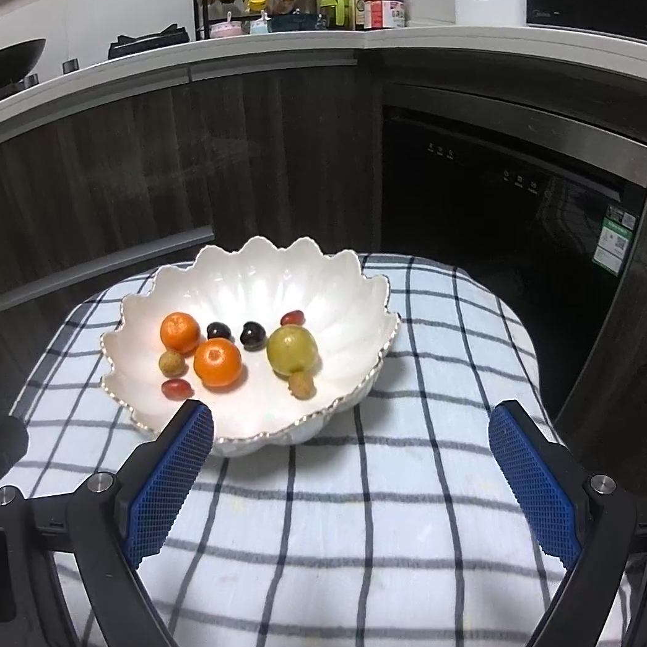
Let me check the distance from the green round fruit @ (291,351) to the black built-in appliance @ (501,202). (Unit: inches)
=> Roughly 17in.
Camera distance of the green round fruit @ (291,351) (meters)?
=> The green round fruit @ (291,351) sits about 0.34m away.
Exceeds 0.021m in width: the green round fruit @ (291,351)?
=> Yep
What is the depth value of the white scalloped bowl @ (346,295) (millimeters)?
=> The camera is 413mm from the white scalloped bowl @ (346,295).
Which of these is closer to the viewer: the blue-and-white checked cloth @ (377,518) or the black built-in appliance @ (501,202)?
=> The blue-and-white checked cloth sits closer.
